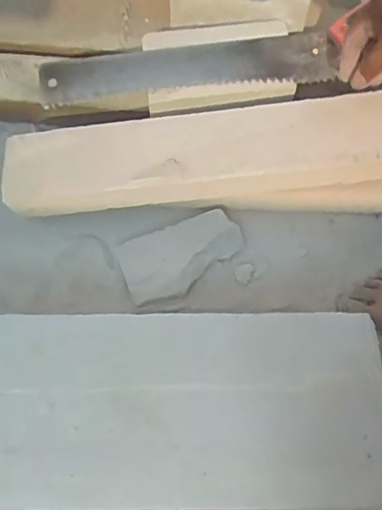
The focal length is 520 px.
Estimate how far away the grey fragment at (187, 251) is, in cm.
68.4
